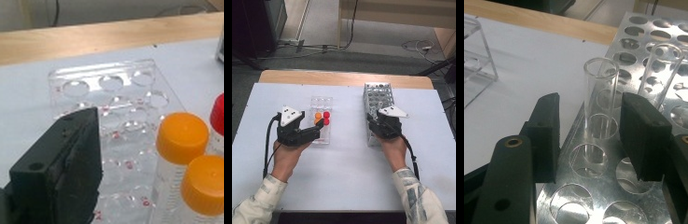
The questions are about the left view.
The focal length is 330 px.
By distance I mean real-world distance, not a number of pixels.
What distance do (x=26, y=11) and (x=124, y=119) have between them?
1.516m

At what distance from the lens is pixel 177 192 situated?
146 mm

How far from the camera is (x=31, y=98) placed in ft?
1.072

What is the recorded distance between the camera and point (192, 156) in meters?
0.129

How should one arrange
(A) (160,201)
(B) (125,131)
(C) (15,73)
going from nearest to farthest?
(A) (160,201), (B) (125,131), (C) (15,73)

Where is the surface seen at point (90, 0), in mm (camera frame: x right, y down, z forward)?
(-116, -660, 2041)

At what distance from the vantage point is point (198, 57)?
39.0 cm

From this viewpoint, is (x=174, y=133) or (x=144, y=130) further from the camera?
(x=144, y=130)

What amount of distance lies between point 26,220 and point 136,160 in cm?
11.9

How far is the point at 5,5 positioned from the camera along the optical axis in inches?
78.38

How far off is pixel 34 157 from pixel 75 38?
38.6 cm

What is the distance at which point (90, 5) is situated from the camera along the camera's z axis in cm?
199.5

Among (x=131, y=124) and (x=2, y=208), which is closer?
(x=2, y=208)

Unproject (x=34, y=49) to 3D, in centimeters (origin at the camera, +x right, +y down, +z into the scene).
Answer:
(-9.0, -7.5, 42.3)

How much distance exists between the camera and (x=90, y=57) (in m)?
0.380

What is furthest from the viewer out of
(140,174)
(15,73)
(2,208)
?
(15,73)

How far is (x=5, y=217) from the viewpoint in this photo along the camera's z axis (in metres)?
0.063

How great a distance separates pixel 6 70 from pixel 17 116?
6.9 centimetres

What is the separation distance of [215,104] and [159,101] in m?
0.087

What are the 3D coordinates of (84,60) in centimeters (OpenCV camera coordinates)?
(-2.8, -5.6, 37.4)

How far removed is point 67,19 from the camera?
1.854 m

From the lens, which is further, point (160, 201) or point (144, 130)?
point (144, 130)

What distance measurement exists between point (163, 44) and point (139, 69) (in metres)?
0.174
